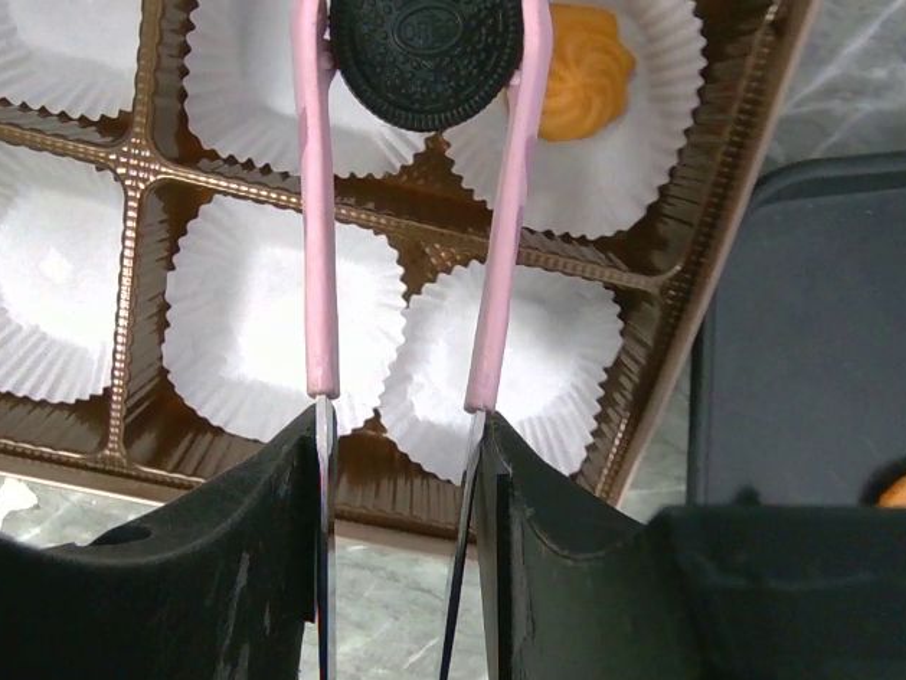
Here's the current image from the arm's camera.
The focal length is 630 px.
Prompt: To guide a person at the camera from the white paper cup at (x=6, y=231) to the orange swirl cookie at (x=592, y=68), do I say go right or left?
[A] left
[B] right
Response: B

Prompt: Suppose a coordinate system puts the orange swirl cookie at (x=592, y=68) at a lower x than the white paper cup at (x=6, y=231). Toward which image side, left or right, does x increase?
[A] right
[B] left
Response: B

Prompt: With scissors working down from the picture's top, which of the orange swirl cookie at (x=592, y=68) or the white paper cup at (x=6, y=231) do they reach first?
[A] the white paper cup
[B] the orange swirl cookie
Response: B

